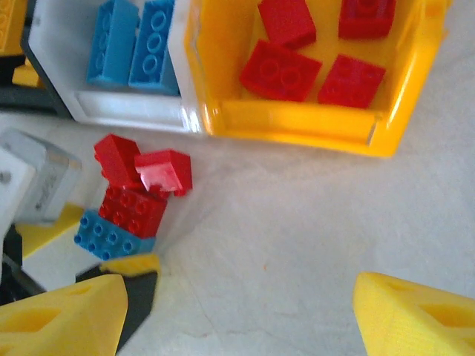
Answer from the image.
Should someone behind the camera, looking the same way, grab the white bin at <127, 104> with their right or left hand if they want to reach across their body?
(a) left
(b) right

(b)

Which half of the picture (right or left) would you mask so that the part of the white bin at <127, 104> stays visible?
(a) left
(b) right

(b)

